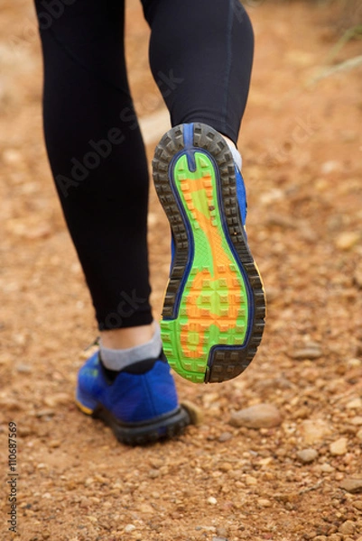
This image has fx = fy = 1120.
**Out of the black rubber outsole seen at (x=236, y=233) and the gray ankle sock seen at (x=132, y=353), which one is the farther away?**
The gray ankle sock.

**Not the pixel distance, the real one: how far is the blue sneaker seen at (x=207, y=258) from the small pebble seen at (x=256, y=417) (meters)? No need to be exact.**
Roughly 0.36m.

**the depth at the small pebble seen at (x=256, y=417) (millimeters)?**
Roughly 1337mm.

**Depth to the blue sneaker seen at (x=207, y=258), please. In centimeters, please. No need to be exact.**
Roughly 103cm.

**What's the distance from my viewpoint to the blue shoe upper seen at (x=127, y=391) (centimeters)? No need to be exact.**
Roughly 130cm.

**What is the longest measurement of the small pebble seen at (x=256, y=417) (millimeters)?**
Roughly 61mm.

